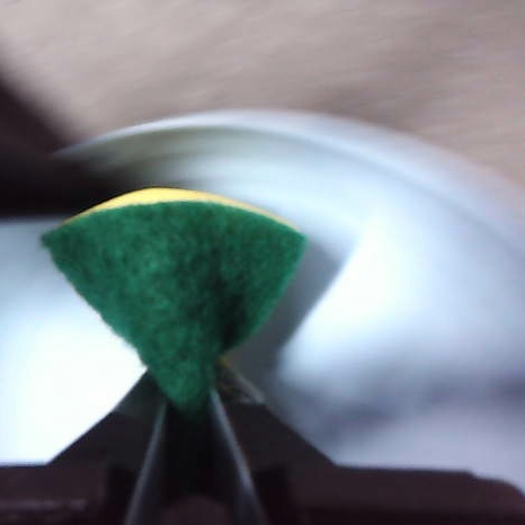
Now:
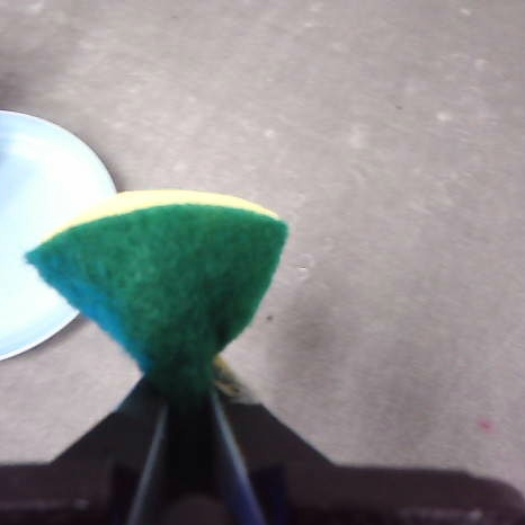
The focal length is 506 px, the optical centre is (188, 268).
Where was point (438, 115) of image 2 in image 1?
out of view
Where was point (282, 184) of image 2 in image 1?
out of view
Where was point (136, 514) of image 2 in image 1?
on the gripper
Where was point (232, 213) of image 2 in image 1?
moved
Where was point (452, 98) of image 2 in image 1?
out of view
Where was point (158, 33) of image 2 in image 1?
out of view
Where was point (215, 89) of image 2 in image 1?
out of view
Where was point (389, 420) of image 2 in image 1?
out of view
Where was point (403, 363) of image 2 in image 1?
out of view
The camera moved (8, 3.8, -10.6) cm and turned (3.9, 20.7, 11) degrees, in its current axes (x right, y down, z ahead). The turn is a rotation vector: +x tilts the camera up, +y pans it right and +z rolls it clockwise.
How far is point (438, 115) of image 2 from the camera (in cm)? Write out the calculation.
In image 1: out of view, so can't triangulate
Estimated depth: about 45.9 cm
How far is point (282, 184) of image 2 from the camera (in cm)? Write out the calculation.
In image 1: out of view, so can't triangulate
Estimated depth: about 41.7 cm
